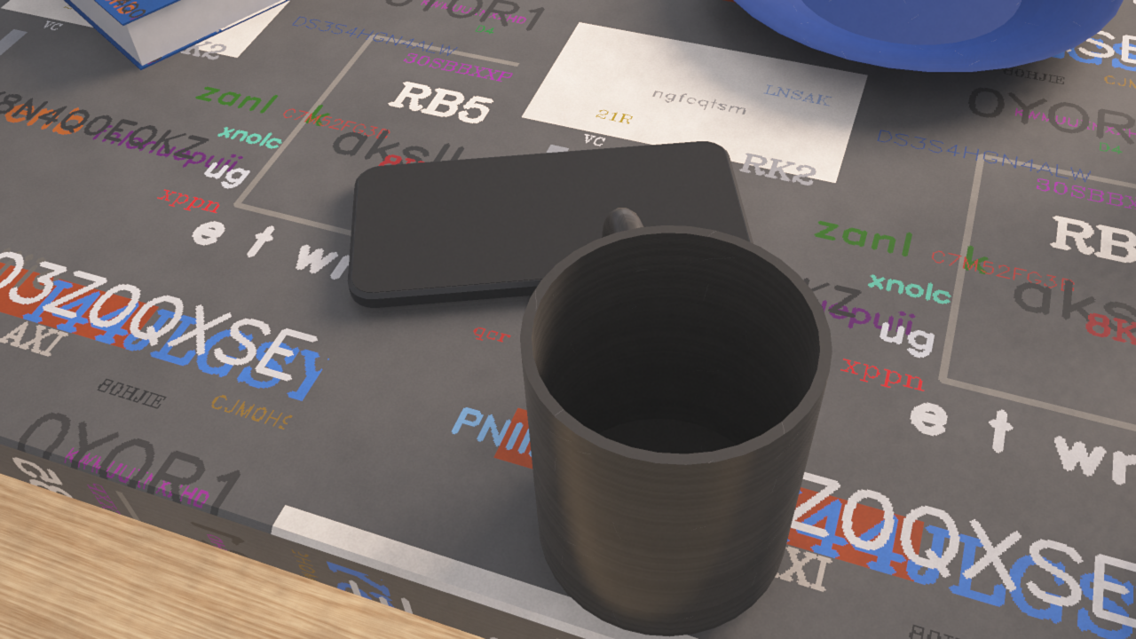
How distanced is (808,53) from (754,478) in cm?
30.2

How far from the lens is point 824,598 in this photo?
0.33 m

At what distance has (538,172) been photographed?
17.53 inches

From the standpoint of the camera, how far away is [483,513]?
1.148 ft

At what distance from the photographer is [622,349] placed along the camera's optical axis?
336 millimetres

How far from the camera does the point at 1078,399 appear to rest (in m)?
0.37

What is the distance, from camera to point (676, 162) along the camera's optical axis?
17.58 inches

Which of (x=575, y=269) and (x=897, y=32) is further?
(x=897, y=32)

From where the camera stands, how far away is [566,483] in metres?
0.28

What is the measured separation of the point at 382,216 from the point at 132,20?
173mm

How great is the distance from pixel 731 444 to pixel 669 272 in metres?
0.08

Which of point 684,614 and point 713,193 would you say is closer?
point 684,614

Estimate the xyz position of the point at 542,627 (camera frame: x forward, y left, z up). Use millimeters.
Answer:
(328, 8, -94)

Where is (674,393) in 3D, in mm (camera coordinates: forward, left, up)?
(356, -35, -25)

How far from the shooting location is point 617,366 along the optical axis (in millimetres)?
341

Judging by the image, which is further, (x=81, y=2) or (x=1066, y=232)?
(x=81, y=2)

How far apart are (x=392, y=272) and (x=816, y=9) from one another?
25.6 cm
